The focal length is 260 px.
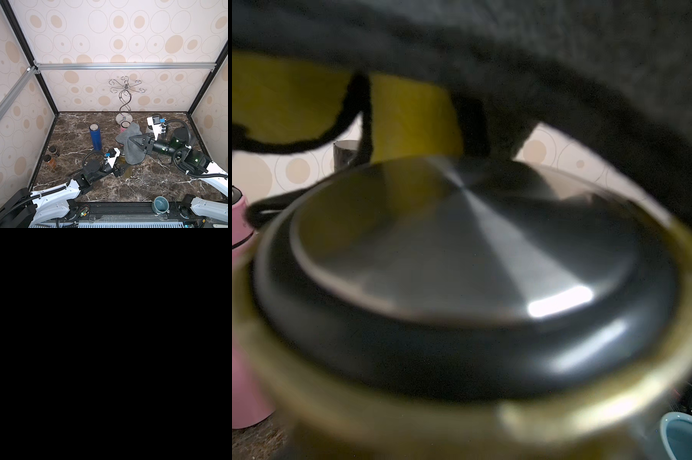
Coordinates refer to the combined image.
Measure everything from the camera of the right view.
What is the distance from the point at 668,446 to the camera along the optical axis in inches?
10.84

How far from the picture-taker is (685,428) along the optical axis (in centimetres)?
28.8

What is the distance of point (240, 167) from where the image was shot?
1.658ft

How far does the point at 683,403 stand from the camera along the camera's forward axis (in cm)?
33.5

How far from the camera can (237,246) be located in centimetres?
18.9

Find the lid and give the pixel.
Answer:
[466, 255]
